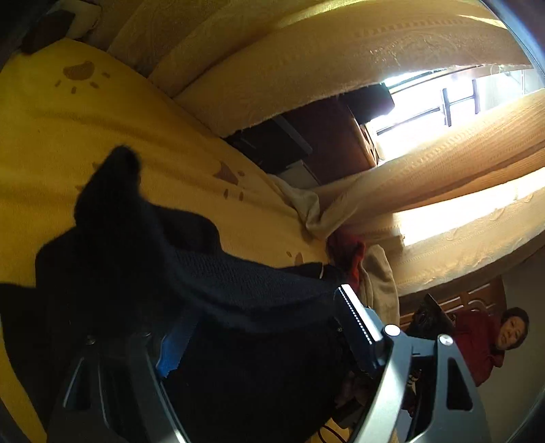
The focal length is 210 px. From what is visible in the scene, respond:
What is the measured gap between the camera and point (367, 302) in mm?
371

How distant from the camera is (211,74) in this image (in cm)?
17.1

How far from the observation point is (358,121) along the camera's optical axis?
0.232 m

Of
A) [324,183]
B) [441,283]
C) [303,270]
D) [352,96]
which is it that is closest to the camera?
[352,96]

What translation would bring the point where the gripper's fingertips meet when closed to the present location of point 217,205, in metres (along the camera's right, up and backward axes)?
(-0.054, 0.063, -0.086)

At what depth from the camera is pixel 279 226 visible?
31.0 centimetres

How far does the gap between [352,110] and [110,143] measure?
27.0 cm

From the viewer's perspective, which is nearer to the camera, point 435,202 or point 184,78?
point 184,78

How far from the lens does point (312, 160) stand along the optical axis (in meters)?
0.320

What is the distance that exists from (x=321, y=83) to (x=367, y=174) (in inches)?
7.22

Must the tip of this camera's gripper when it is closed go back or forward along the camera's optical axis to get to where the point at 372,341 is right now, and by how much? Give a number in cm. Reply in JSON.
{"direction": "back", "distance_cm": 5.9}

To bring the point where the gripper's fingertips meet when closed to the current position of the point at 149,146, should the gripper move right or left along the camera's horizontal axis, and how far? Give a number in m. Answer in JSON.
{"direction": "left", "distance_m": 0.111}

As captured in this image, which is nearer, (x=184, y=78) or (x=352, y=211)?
(x=184, y=78)

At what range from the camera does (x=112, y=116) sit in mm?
131

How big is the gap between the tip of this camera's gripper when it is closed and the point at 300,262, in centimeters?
20.5

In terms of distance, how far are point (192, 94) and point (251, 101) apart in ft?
0.231

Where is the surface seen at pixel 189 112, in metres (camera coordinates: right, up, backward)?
(-0.095, 0.144, -0.211)

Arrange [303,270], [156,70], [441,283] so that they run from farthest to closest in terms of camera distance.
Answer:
[441,283] > [303,270] > [156,70]

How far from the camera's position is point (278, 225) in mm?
306

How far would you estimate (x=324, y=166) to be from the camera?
332mm

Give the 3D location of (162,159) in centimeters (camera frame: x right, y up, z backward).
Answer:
(-10.0, 6.8, -17.2)

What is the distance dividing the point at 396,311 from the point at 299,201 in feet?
1.103

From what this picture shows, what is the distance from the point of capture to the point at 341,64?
13.0cm

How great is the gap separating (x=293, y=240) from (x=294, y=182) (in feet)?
0.349

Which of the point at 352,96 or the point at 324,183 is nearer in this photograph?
the point at 352,96

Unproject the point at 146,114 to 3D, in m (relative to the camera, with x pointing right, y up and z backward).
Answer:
(-0.125, 0.120, -0.163)

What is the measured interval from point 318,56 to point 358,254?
1.215 ft
